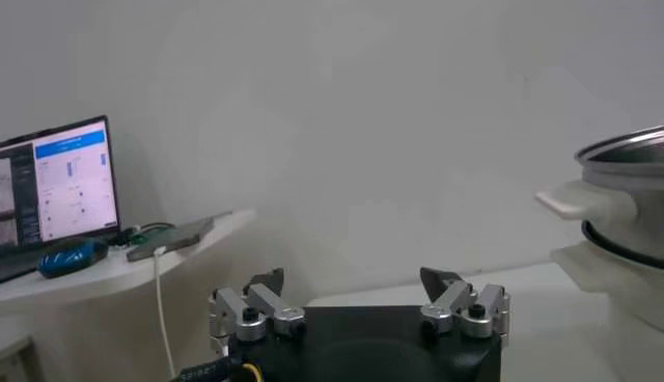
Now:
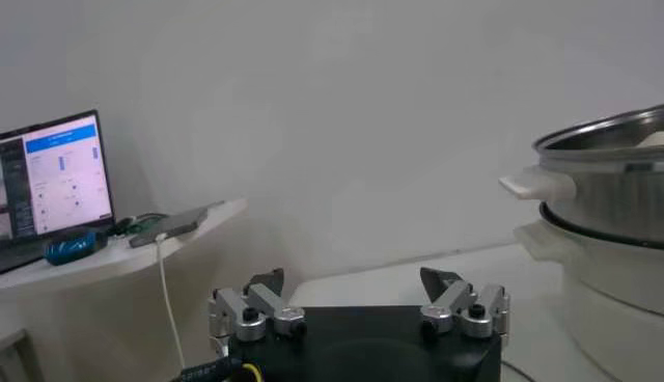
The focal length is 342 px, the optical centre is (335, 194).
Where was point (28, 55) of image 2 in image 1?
[43, 61]
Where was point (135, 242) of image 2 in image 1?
[133, 255]
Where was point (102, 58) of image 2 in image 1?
[114, 64]
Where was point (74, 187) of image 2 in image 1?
[80, 194]
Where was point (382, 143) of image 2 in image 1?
[399, 153]
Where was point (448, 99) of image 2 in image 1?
[471, 107]
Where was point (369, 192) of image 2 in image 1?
[385, 205]
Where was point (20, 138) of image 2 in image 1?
[30, 143]
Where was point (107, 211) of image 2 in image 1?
[113, 219]
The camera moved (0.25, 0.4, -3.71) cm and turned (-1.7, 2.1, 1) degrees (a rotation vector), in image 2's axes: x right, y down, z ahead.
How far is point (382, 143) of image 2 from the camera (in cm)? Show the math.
Same point in image 1: (399, 153)
Lens distortion: small
With the camera's turn undone = (399, 153) rotated by (1.7, -2.1, -1) degrees = (386, 142)
Parallax in x = 386 - 382 = 4 px, too small to triangulate
Depth by eye ~ 67.9 cm
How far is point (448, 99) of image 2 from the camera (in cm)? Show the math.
Same point in image 1: (471, 107)
Lens distortion: small
With the camera's turn undone = (471, 107) rotated by (1.7, -2.1, -1) degrees = (456, 95)
Parallax in x = 456 - 448 = 8 px, too small to triangulate
Depth by eye ~ 64.0 cm
